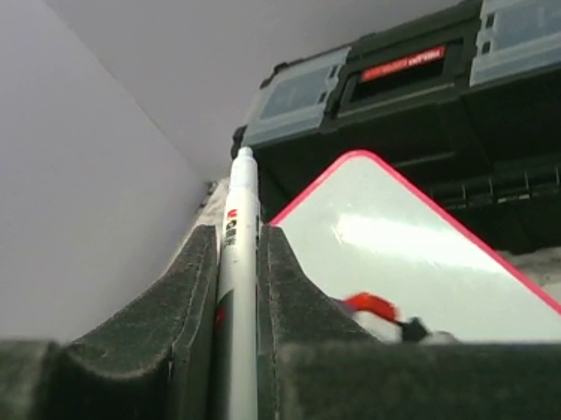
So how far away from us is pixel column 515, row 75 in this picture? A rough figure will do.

Depth: 18in.

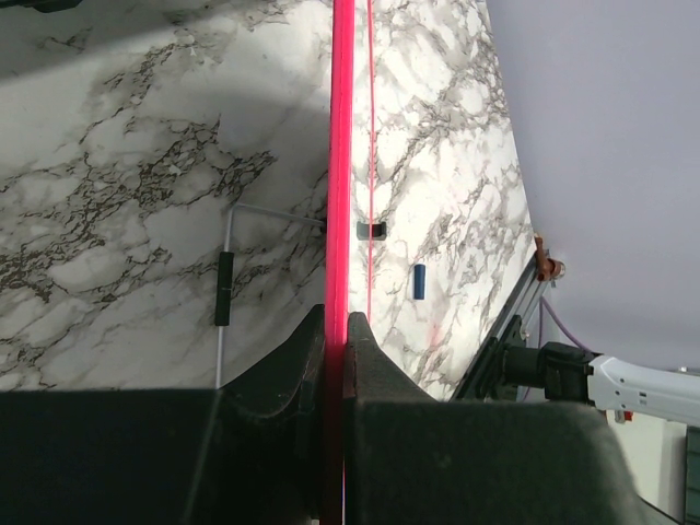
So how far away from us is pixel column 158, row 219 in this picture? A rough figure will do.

Depth: 11in.

